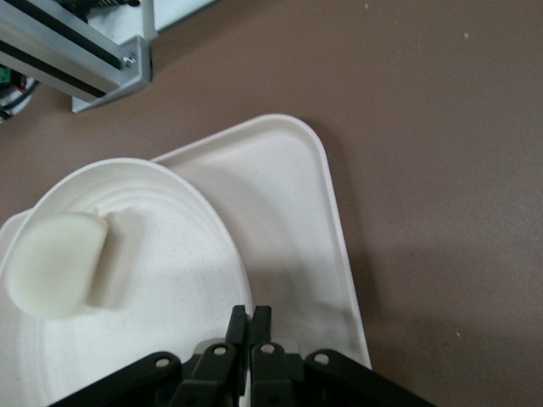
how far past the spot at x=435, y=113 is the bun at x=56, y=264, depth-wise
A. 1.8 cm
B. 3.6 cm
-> B. 3.6 cm
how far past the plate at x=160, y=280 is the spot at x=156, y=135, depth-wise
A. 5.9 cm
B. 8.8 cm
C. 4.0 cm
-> C. 4.0 cm
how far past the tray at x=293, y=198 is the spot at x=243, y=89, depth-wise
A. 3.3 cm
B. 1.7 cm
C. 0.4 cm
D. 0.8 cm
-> A. 3.3 cm
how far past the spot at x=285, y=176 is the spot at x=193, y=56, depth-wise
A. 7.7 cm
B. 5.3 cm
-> B. 5.3 cm
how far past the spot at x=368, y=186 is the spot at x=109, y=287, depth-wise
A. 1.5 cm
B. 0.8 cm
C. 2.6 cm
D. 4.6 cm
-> D. 4.6 cm
